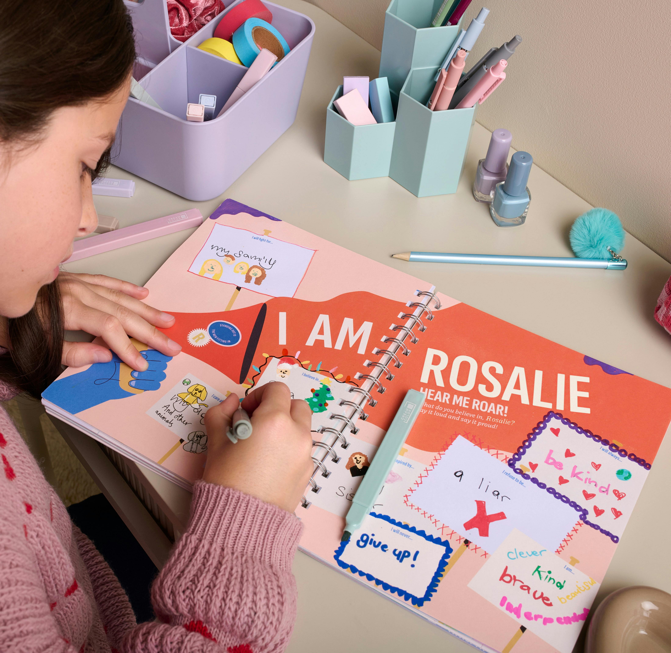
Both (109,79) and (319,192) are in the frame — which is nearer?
(109,79)

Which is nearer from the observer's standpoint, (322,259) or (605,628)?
(605,628)

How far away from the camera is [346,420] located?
529mm

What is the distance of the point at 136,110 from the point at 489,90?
1.26ft

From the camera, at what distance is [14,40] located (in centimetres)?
37

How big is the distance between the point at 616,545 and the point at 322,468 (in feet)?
0.83

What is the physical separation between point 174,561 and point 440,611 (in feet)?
0.68

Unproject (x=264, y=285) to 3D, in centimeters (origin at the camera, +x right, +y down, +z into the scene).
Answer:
(-8, -4, 63)

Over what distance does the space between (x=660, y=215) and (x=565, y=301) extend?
0.53 ft

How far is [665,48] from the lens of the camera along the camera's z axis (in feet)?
1.96

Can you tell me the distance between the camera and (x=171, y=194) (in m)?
0.71

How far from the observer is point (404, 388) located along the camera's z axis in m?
0.56

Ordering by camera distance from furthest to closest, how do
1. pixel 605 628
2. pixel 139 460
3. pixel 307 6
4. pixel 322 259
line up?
pixel 307 6
pixel 322 259
pixel 139 460
pixel 605 628

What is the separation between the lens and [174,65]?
70 centimetres

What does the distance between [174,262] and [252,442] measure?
0.25 m

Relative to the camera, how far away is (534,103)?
0.75m

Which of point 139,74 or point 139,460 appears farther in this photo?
point 139,74

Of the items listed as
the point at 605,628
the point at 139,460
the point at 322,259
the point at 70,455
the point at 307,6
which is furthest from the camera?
the point at 70,455

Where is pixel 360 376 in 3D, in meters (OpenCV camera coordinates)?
(0.02, 0.05, 0.56)

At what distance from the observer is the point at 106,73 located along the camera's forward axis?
1.43ft

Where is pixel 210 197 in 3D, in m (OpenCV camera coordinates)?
(-0.15, -0.16, 0.70)

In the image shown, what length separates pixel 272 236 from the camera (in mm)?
669

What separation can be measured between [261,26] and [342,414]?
513 millimetres
